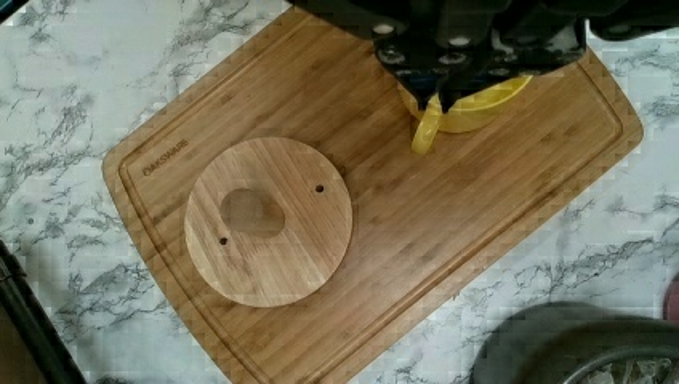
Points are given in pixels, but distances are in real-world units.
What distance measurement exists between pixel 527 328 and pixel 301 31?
12.58 inches

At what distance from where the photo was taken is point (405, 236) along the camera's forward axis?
421mm

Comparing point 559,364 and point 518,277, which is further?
point 518,277

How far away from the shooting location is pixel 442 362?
0.418 meters

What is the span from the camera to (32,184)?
485mm

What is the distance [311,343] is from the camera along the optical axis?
414mm

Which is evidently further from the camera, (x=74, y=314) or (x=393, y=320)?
(x=74, y=314)

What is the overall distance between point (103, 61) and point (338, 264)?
1.040 ft

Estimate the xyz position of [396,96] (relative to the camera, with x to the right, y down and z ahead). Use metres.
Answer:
(0.044, -0.081, 0.441)

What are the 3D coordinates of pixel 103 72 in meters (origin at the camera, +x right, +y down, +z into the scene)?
(-0.242, -0.114, 0.493)

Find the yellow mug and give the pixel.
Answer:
(481, 100)

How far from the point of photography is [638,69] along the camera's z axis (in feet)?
1.447

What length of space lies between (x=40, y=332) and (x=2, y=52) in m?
0.316

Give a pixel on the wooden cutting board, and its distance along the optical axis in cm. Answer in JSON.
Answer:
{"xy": [447, 232], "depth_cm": 41.9}

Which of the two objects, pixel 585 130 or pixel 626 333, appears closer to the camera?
pixel 626 333

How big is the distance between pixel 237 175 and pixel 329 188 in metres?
0.079

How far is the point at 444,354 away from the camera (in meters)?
0.419

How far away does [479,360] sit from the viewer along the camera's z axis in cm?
40.7

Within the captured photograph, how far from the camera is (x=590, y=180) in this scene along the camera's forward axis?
1.386 feet
